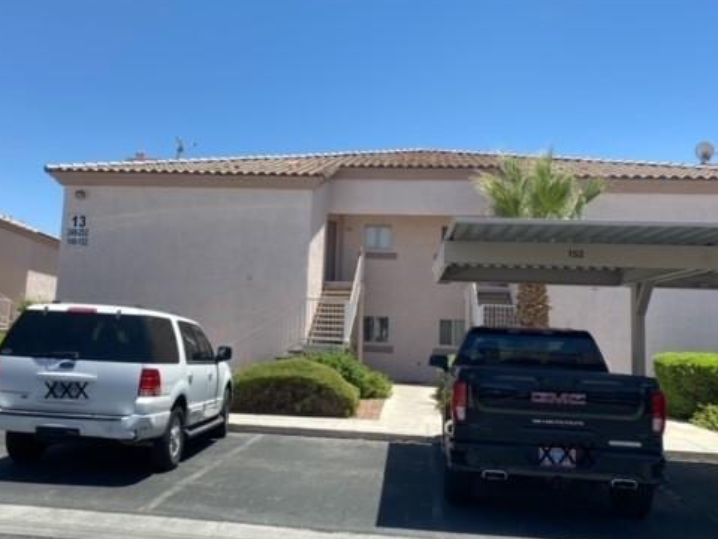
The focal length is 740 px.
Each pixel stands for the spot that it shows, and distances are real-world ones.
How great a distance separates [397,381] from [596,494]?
1341cm

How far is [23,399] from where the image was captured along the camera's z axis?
8072 millimetres

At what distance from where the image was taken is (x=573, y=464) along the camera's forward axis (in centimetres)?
702

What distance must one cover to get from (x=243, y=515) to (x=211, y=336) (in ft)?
42.2

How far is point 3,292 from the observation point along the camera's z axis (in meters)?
25.8

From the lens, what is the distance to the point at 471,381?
23.5 ft

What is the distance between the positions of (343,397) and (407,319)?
919cm

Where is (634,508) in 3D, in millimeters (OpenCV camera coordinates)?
(2761, 2390, 7570)

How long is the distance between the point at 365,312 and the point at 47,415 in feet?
49.5

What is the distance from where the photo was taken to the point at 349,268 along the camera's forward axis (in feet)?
75.2

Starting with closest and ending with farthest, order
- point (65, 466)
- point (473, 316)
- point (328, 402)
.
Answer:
1. point (65, 466)
2. point (328, 402)
3. point (473, 316)

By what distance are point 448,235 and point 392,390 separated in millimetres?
9558

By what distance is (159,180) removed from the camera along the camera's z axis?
20.1 meters

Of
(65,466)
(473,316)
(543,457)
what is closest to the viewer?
(543,457)

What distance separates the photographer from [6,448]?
927 cm

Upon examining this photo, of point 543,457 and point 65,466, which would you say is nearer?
point 543,457

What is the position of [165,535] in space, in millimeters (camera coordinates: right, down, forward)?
(-1630, 2233, 6168)

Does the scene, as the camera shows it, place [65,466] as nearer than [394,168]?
Yes

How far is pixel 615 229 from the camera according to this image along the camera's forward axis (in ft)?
29.4

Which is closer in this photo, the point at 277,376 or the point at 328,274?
the point at 277,376

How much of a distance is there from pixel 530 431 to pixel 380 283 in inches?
618

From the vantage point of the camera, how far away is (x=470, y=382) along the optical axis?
718 cm

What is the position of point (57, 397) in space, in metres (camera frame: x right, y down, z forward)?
(-3.33, 1.41, 8.02)
